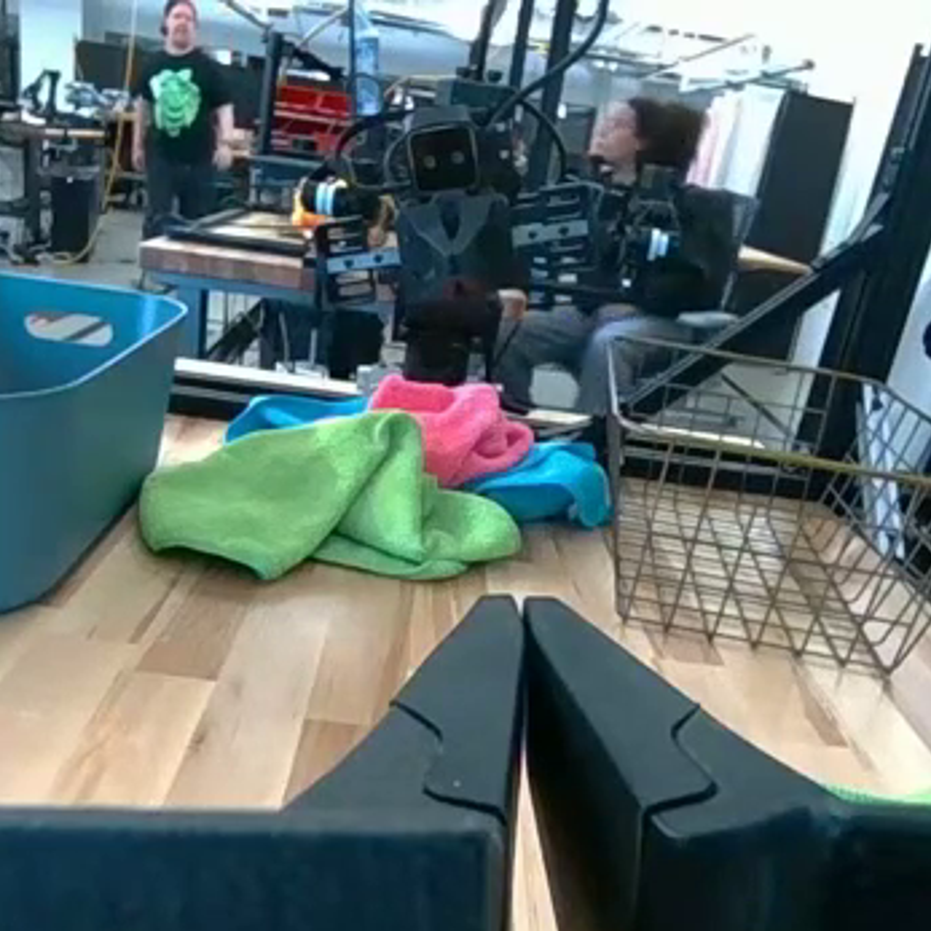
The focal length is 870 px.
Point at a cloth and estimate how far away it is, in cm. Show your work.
Location: (315, 492)
Edges: (140, 496), (470, 496)
Size in the image = 470 - 140 = 330 px
Actual size ≈ 20.5 cm
Distance = focal length × actual size / size in the image = 870 × 20.5 / 330 = 54.0 cm
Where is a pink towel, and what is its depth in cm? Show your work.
Location: (476, 441)
Edges: (417, 382), (499, 471)
Size in the image = √((499 - 417)² + (471 - 382)²) = 121 px
Actual size ≈ 9.3 cm
Distance = focal length × actual size / size in the image = 870 × 9.3 / 121 = 66.9 cm
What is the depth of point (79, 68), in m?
4.856
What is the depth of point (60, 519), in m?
0.440
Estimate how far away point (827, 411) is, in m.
0.751
